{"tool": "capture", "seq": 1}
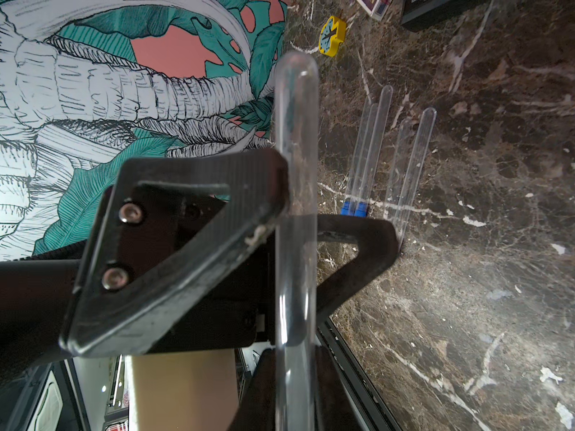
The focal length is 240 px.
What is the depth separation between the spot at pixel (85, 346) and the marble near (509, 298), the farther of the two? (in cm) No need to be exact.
12
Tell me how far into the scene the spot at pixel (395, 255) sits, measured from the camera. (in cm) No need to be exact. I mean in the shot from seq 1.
9
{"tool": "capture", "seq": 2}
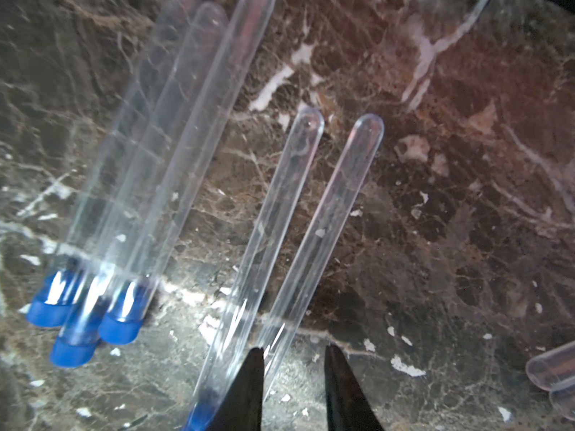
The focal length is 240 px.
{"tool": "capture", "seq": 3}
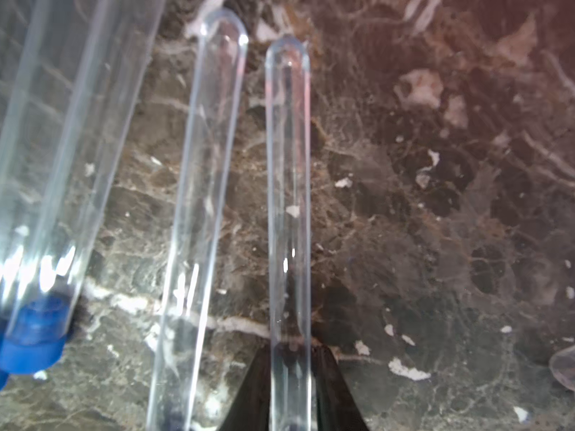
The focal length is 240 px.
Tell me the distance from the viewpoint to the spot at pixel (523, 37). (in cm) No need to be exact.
8
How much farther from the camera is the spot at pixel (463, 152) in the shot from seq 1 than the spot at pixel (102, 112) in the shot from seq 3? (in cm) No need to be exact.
15
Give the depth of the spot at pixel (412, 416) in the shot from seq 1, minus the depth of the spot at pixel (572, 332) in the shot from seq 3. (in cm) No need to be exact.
18
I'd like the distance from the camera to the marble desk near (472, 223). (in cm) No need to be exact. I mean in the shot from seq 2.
12
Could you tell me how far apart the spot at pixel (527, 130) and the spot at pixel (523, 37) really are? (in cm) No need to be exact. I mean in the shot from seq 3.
3
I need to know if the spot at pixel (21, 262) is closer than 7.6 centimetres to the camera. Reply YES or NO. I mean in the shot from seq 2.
NO
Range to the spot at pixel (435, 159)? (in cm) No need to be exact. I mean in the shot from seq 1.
25
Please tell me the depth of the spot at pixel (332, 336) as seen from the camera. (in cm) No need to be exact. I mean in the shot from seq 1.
41
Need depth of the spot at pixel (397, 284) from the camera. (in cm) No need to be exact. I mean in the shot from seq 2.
12
